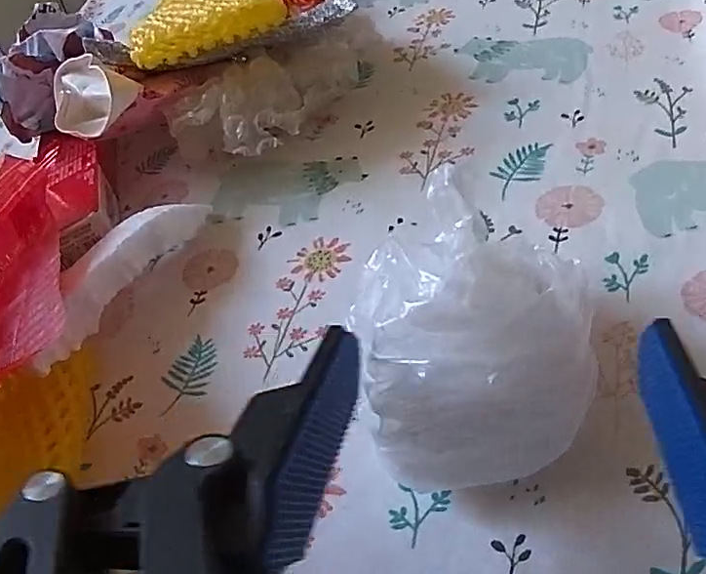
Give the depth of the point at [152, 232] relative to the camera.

0.21 metres

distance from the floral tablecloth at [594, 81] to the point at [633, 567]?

0.20 metres

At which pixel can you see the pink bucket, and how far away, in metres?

This image doesn't seem to have a pink bucket in it.

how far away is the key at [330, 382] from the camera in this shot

I don't see a key.

